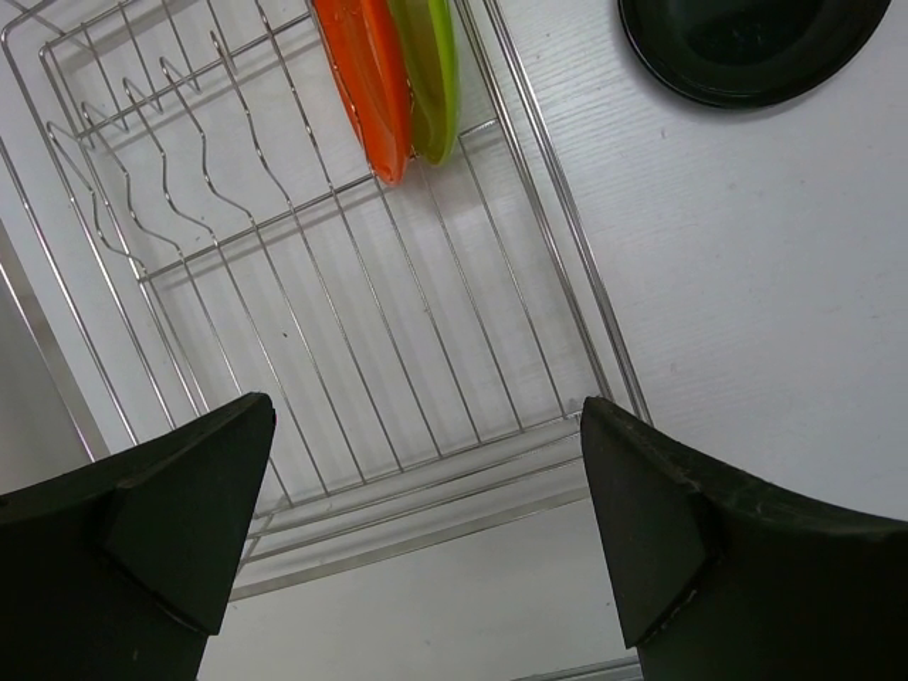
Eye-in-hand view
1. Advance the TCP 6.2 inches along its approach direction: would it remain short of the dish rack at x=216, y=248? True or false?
True.
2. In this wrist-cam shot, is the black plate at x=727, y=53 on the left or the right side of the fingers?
Right.
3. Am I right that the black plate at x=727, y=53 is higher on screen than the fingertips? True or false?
True.
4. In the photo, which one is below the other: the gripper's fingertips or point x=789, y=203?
The gripper's fingertips.
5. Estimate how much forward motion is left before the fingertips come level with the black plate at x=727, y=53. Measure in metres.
0.264 metres.
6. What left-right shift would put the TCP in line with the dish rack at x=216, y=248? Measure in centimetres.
Left by 16.1 centimetres.
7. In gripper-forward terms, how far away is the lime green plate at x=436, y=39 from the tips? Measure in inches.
6.5 inches.
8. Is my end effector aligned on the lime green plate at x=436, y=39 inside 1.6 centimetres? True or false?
False.
